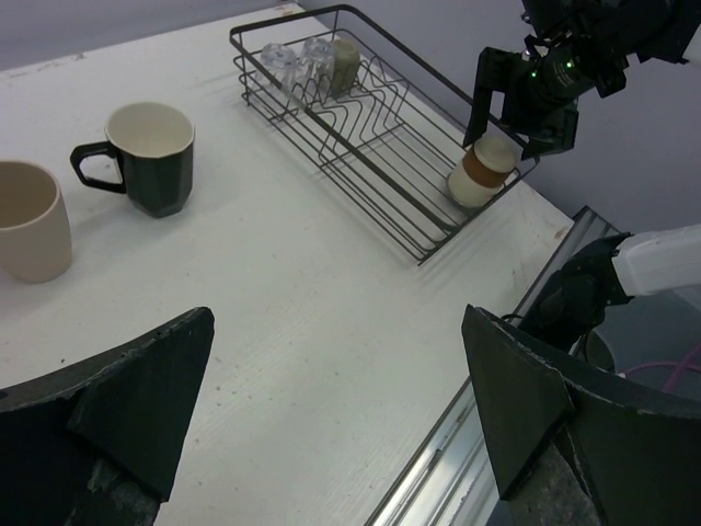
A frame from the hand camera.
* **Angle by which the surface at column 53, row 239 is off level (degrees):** 82
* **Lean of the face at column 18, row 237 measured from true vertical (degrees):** 5
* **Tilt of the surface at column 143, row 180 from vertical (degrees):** 5
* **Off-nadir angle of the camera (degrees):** 37
